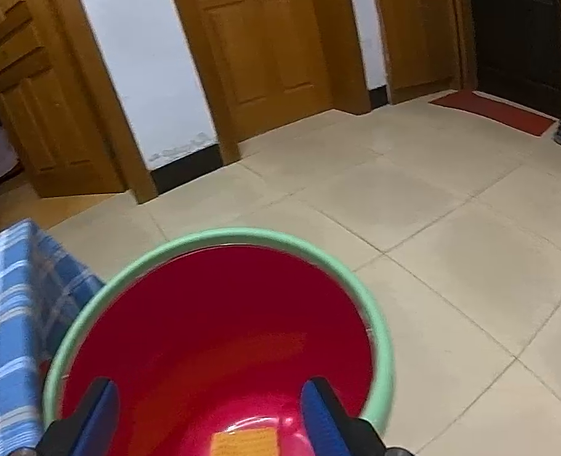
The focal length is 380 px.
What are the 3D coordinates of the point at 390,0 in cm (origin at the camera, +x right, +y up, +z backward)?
(71.2, 136.7, -191.4)

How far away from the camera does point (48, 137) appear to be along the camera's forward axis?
5.741ft

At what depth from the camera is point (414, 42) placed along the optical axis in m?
2.139

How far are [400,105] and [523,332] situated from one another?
174.9 centimetres

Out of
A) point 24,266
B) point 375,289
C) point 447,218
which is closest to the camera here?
point 24,266

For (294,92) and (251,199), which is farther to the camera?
(294,92)

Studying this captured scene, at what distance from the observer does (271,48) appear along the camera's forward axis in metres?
1.921

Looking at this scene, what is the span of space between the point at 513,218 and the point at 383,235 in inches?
19.92

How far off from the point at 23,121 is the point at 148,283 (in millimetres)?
2041

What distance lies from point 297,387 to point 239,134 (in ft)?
5.815

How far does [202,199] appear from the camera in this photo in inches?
62.03

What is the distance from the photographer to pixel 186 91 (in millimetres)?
1570

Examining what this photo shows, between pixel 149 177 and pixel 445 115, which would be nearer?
pixel 149 177

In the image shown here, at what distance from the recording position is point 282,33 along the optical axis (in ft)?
6.299

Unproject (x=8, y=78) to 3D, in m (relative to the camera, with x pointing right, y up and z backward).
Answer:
(-1.401, 0.894, -1.554)

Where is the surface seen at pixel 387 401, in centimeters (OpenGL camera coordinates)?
(6.1, -8.9, -18.2)

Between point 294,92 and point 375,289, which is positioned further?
point 294,92

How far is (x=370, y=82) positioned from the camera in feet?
6.936

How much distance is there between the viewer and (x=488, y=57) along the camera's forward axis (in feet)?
7.240

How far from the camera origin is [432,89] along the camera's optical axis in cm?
238.9

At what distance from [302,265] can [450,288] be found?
0.799m

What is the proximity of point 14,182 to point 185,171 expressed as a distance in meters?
1.962

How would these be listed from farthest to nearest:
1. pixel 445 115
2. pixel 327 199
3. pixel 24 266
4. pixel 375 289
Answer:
pixel 445 115, pixel 327 199, pixel 375 289, pixel 24 266
